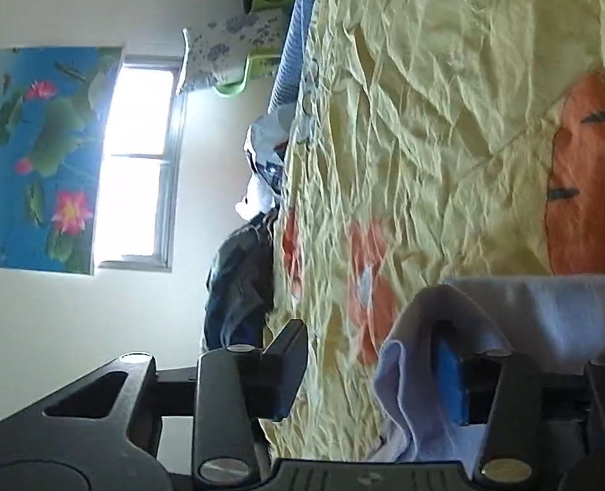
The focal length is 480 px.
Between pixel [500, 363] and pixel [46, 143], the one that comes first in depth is pixel [500, 363].
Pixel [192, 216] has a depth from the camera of 231cm.
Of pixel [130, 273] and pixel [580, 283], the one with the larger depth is pixel [130, 273].
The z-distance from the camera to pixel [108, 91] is 231cm.
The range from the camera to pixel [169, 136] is 235cm.
